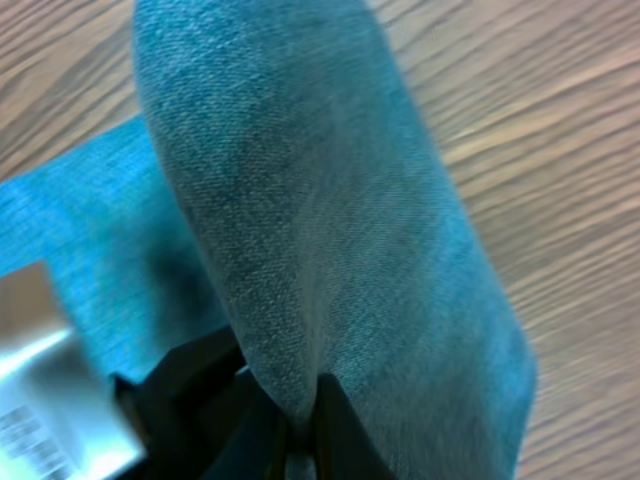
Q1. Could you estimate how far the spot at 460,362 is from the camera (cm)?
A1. 19.7 cm

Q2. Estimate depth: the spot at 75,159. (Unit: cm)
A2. 20.1 cm

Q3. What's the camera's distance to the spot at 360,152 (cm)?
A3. 17.4 cm

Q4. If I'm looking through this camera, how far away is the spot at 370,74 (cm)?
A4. 18.5 cm

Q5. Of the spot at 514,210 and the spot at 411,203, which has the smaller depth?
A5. The spot at 411,203

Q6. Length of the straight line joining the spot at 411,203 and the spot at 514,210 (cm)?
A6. 6.3 cm

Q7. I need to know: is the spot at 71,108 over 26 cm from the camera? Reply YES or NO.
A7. NO

